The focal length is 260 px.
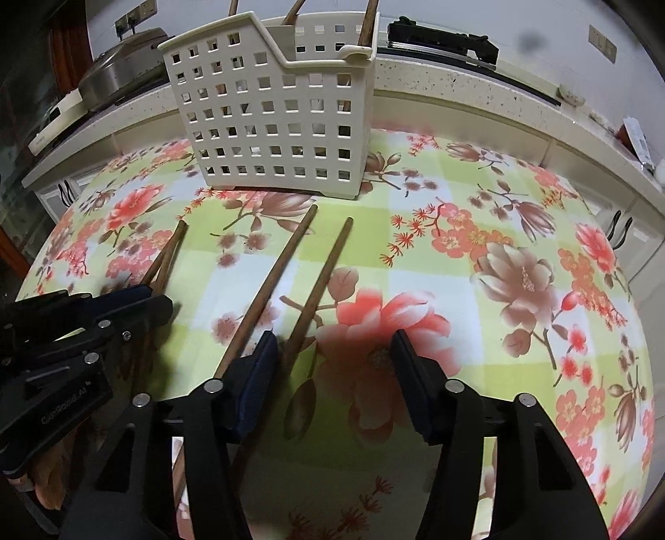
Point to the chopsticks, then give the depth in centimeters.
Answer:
(270,287), 14.9 centimeters

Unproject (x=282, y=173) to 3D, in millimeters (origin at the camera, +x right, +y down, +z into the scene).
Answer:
(-41, -80, 187)

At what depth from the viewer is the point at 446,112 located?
9.45 inches

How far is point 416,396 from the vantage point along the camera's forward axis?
3.16 inches

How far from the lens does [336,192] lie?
0.629 ft

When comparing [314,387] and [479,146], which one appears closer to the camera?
[314,387]

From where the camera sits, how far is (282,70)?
0.12 meters

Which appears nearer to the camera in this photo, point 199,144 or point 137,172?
point 199,144

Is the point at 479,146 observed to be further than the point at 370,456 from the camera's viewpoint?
Yes

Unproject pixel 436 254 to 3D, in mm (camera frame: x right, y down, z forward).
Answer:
(69, -14, 163)

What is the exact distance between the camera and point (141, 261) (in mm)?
165

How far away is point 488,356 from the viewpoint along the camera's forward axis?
0.394 feet

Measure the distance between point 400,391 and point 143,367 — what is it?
0.487 ft

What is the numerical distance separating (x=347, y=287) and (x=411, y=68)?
23.9 cm

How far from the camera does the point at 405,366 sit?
96mm

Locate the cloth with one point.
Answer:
[478,200]

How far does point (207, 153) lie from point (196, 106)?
48 millimetres

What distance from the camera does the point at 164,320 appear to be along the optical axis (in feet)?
0.41

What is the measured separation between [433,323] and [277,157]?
0.15 metres
